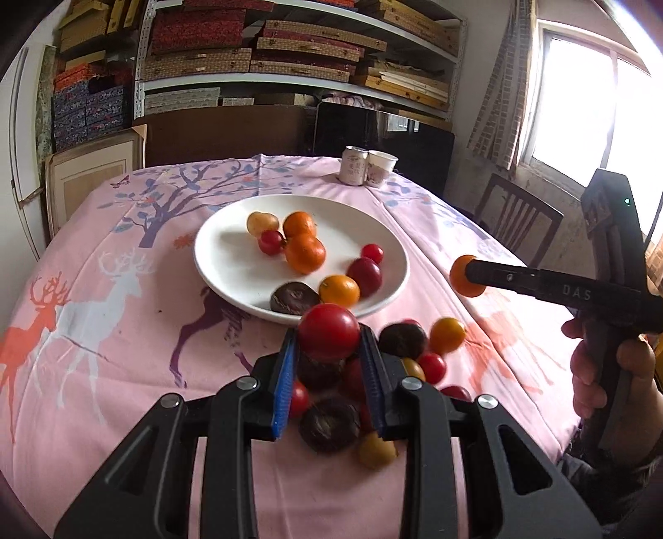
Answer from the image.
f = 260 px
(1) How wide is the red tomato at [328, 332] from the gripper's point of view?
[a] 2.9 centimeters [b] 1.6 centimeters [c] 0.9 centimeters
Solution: a
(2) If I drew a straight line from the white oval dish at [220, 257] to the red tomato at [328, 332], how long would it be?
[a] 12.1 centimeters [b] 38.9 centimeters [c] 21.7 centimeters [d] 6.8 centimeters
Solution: c
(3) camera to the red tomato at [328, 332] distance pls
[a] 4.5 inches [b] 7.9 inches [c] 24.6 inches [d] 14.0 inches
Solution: a
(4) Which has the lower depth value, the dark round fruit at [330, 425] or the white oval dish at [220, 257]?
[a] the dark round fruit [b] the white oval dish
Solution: a
